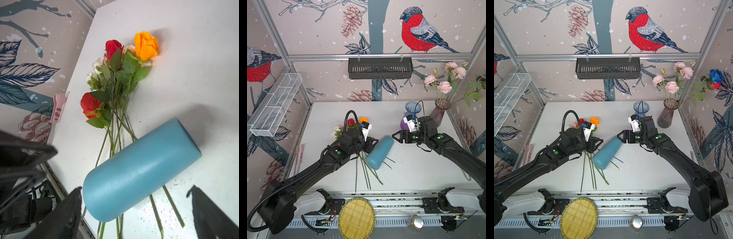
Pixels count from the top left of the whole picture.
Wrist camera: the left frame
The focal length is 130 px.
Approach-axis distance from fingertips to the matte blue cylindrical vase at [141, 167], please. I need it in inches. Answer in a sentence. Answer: To be level with the matte blue cylindrical vase at [141, 167], the gripper must still advance 3.3 inches.
